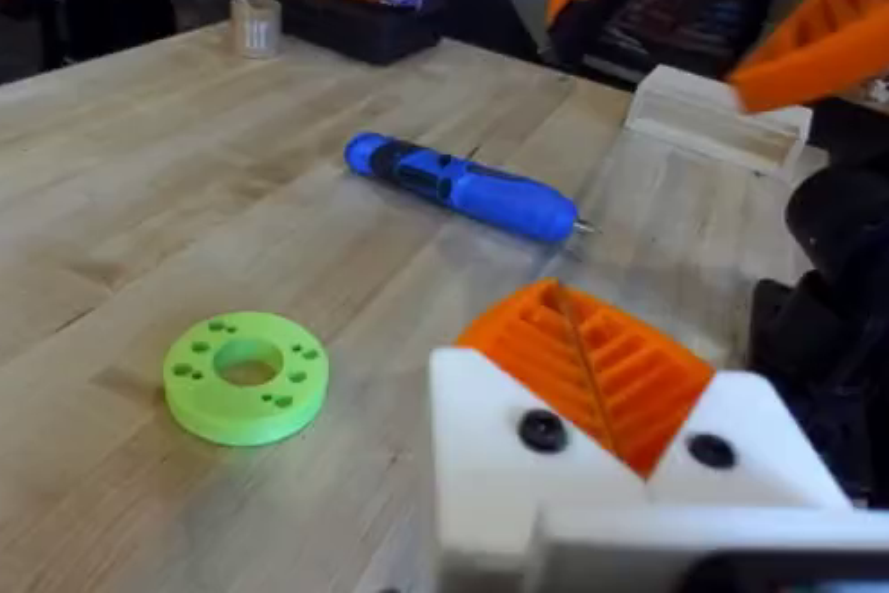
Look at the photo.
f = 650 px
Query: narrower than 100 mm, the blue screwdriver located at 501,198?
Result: yes
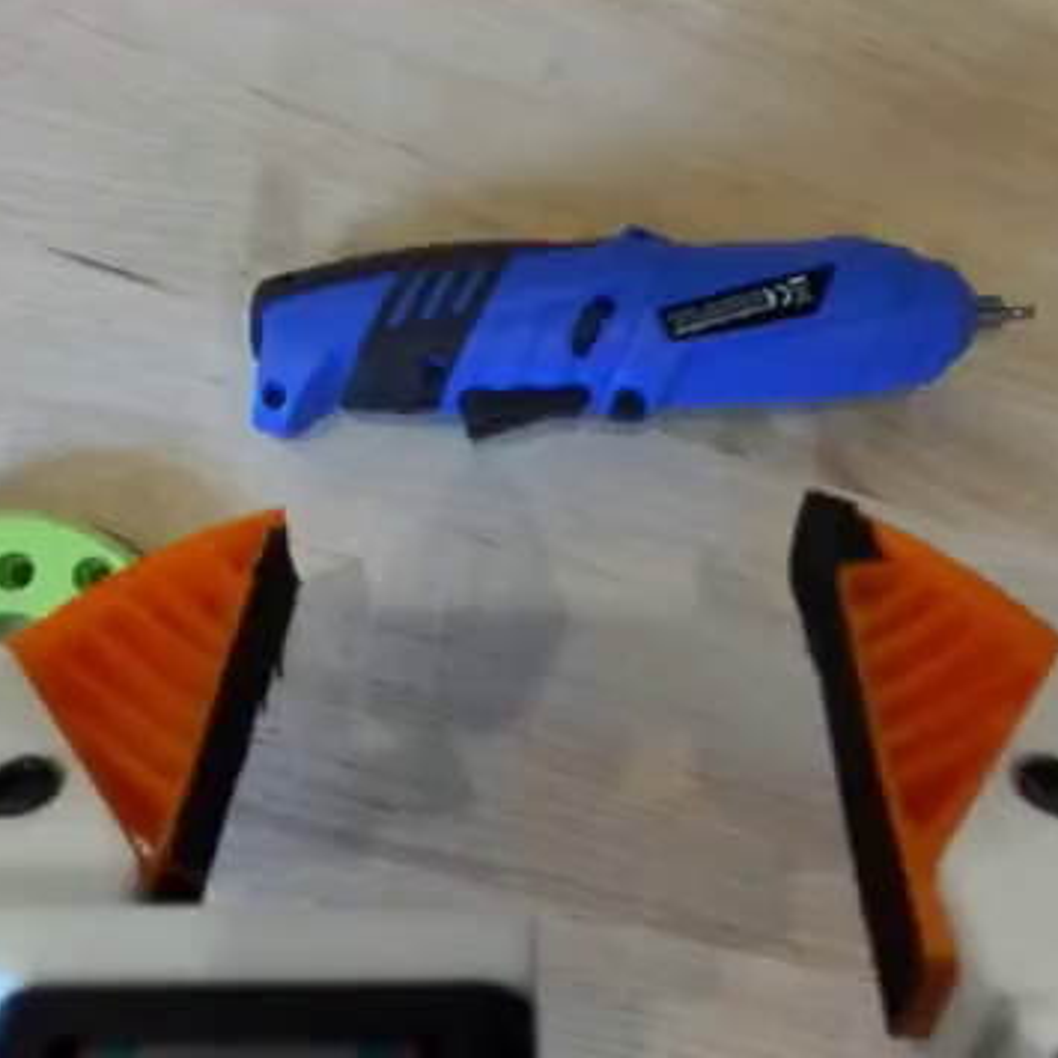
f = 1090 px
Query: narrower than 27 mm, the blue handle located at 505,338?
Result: no
